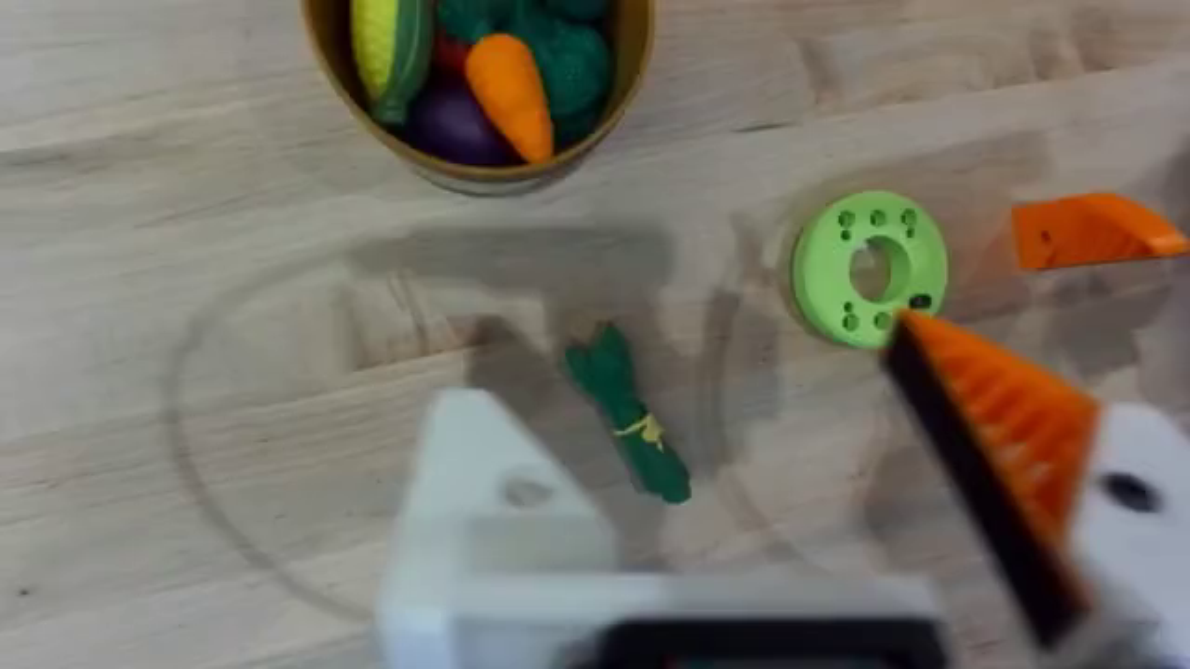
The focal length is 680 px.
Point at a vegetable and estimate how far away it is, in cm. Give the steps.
Position in the image: (629, 417)
Opposite edges: (589, 340), (671, 503)
Size in pixels = √((671 - 589)² + (503 - 340)²) = 182 px
Real size ≈ 10.3 cm
Distance from the camera = focal length × real size / size in pixels = 680 × 10.3 / 182 = 38.5 cm
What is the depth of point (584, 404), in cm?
38.0
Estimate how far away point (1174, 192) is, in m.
0.456
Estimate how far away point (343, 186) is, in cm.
37.0
